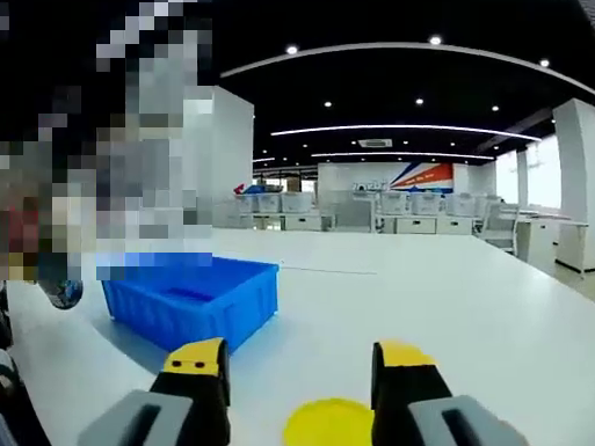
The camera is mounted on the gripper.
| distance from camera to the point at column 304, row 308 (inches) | 14.1 |
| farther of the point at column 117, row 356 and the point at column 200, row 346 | point at column 117, row 356 |
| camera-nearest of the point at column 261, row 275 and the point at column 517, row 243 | point at column 261, row 275 |
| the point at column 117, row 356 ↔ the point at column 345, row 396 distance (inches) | 9.8 |
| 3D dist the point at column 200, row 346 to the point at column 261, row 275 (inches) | 8.0 |
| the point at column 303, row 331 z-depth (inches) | 11.4 |
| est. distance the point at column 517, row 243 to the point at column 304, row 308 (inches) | 107.3 |
